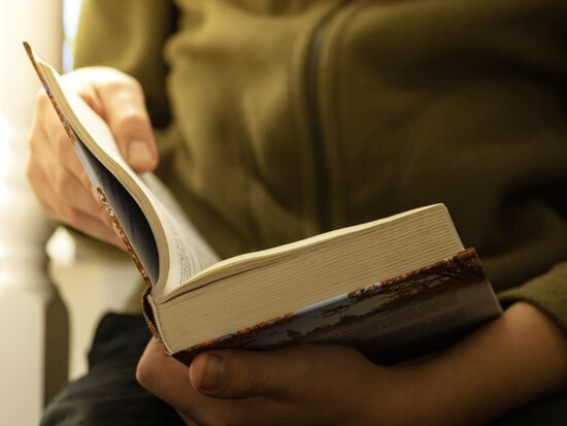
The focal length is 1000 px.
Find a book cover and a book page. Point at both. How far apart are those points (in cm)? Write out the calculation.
Book cover: pixel (380, 314), depth ≈ 44.6 cm
Book page: pixel (130, 193), depth ≈ 43.0 cm
Gap in the image plane ≈ 12.1 cm
Depth gap = 44.6 - 43.0 = 1.6 cm
Straight-line distance = √(gap in the image plane² + depth gap²) = √(12.1² + 1.6²) = 12.2 cm
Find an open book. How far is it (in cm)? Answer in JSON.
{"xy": [280, 283], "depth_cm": 41.4}
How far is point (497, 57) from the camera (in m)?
0.668
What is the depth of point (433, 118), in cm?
65.7
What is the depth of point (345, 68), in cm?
64.7
